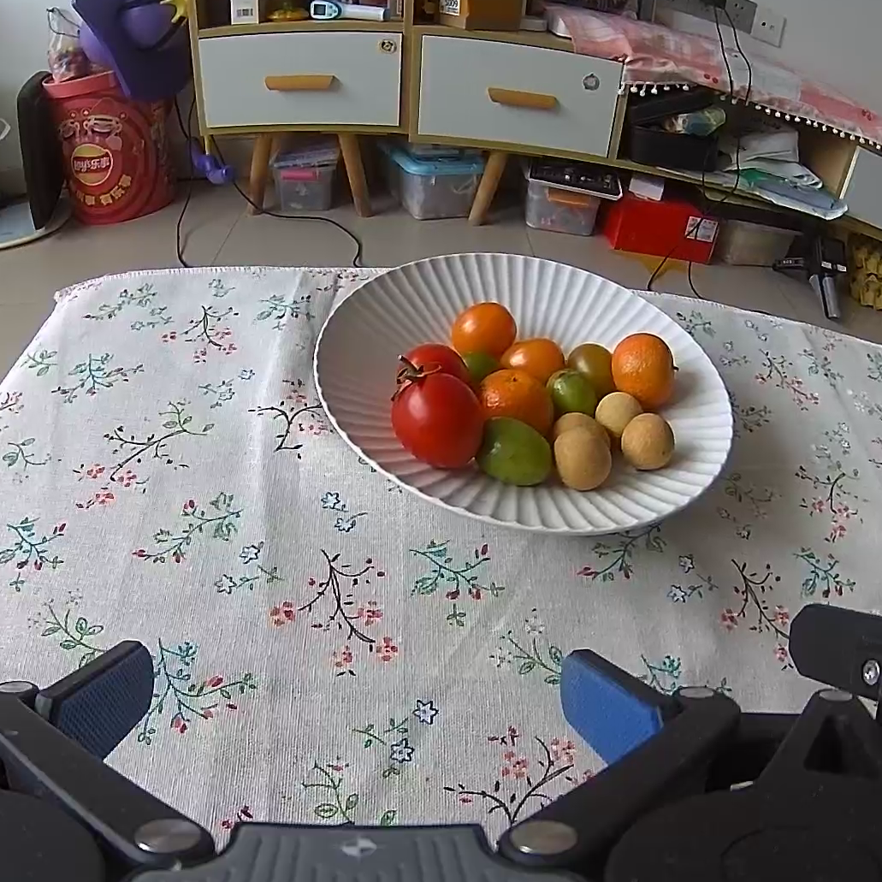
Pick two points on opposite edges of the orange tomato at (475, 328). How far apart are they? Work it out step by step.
True span ≈ 3.3 cm
Endpoints: (452, 326), (515, 332)
Span in pixels = √((515 − 452)² + (332 − 326)²) = 63 px
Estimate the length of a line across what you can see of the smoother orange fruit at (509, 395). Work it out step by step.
True span ≈ 3.5 cm
Endpoints: (481, 386), (553, 409)
Span in pixels = √((553 − 481)² + (409 − 386)²) = 76 px
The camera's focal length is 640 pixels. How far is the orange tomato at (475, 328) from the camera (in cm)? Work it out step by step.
Distance from the camera = focal length × true span / span in pixels = 640 × 3.3 / 63 = 33.5 cm
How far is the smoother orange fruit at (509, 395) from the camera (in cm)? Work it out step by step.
Distance from the camera = focal length × true span / span in pixels = 640 × 3.5 / 76 = 29.5 cm
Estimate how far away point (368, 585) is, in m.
0.266
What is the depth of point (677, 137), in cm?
90.7
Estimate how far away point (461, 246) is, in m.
1.101
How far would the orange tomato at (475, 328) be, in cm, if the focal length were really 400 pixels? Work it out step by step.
Distance from the camera = focal length × true span / span in pixels = 400 × 3.3 / 63 = 21.0 cm
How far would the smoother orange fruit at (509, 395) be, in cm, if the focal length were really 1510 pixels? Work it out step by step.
Distance from the camera = focal length × true span / span in pixels = 1510 × 3.5 / 76 = 69.5 cm
